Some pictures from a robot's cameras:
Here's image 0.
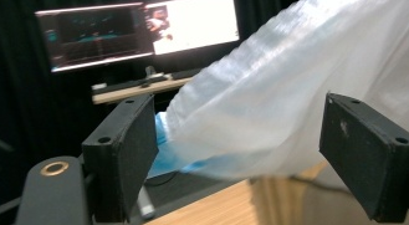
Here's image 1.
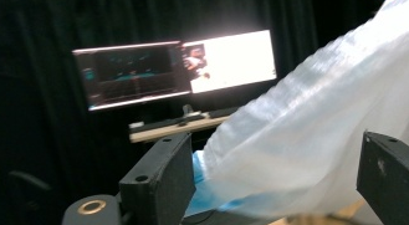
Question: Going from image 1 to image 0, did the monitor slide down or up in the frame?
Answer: up

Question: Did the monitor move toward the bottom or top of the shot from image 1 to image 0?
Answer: top

